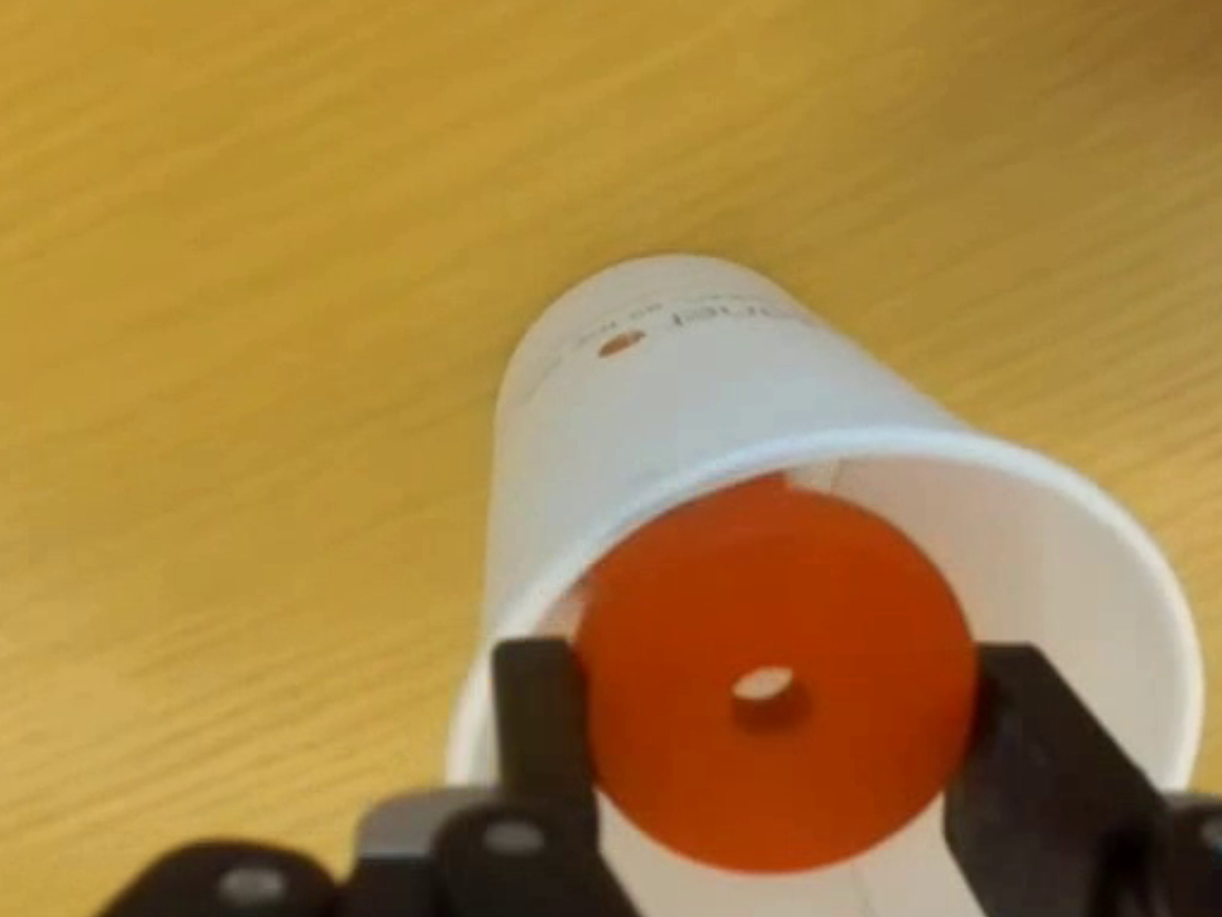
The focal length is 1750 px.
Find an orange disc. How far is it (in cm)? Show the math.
Position in the image: (772, 629)
Opposite edges: (734, 487), (823, 866)
Size in pixels = sqrt((823 - 734)^2 + (866 - 487)^2) = 389 px
Real size ≈ 3.7 cm
Distance from the camera = focal length * real size / size in pixels = 1750 * 3.7 / 389 = 16.6 cm
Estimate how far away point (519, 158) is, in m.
0.280
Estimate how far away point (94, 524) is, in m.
0.304
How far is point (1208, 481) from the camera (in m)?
0.315
